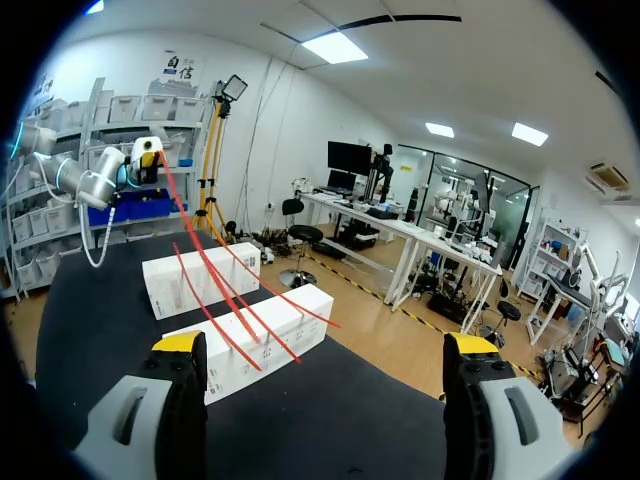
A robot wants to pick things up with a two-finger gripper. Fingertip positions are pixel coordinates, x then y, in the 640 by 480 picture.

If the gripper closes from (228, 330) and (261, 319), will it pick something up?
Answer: Yes

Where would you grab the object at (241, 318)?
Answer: [[229, 320], [250, 313]]

